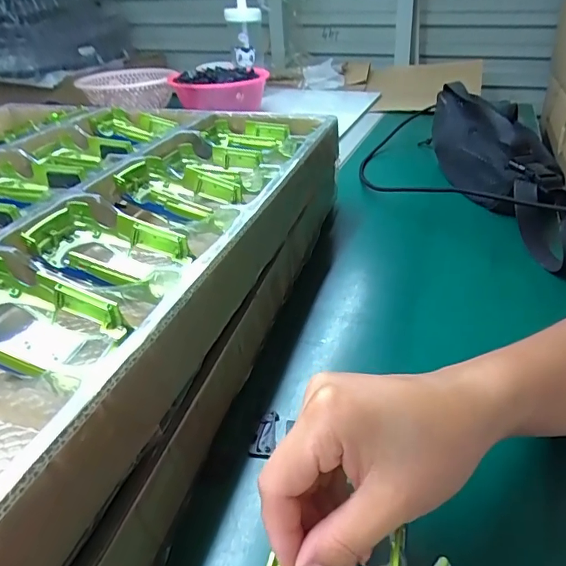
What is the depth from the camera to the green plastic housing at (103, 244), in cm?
31.1
